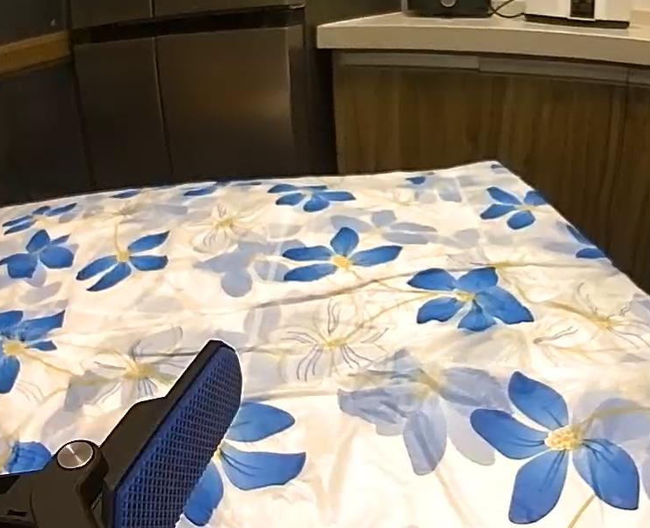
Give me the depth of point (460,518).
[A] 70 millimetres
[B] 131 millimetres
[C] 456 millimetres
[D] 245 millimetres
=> D
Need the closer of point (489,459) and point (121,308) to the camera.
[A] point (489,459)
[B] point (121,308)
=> A
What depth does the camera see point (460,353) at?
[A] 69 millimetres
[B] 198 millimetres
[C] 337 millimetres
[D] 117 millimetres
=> C
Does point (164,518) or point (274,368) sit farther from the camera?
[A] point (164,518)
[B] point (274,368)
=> B
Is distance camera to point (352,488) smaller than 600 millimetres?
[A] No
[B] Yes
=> B
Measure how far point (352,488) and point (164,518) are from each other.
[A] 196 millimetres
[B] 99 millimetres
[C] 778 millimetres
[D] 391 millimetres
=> A
